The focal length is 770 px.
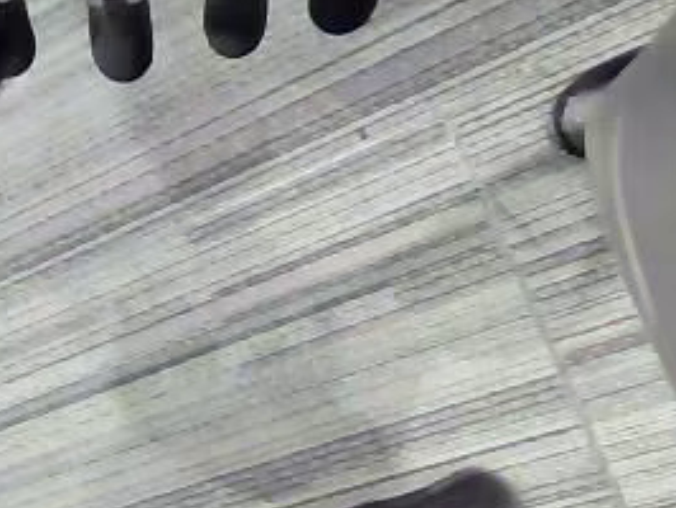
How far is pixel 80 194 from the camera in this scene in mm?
654

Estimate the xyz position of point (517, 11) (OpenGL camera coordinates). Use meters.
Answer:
(0.123, 0.175, -0.597)

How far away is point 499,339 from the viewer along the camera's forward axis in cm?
63.0

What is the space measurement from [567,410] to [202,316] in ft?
0.933

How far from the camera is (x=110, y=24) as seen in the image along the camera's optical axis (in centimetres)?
15.2

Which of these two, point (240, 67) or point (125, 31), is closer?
point (125, 31)

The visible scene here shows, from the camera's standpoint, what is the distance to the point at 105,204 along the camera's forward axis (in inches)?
25.69

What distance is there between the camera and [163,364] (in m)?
0.665

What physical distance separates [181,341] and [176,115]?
194 millimetres

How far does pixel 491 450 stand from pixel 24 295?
414 millimetres

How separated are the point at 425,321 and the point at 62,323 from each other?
31.5 centimetres

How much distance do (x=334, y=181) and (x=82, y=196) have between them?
220 millimetres

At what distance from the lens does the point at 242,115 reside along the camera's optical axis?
0.627m

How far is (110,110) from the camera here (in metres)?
0.640

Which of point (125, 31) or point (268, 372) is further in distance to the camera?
point (268, 372)

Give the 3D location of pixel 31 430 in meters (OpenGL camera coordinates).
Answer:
(-0.286, -0.168, -0.693)

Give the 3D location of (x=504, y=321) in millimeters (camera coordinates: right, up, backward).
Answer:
(118, -49, -629)

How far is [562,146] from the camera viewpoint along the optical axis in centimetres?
60.8

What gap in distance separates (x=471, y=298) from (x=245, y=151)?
0.680 feet

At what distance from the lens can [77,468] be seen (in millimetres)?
691

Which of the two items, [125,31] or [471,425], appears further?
[471,425]
